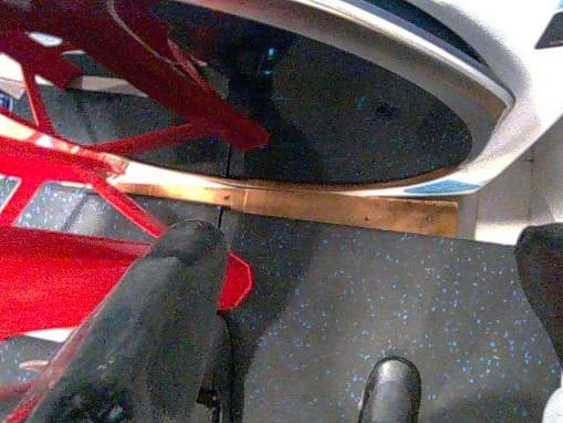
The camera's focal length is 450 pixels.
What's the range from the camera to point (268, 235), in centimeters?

~65.2 cm

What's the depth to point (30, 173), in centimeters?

~58.9 cm

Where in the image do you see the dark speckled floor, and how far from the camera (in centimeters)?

(389, 293), 60.0 cm

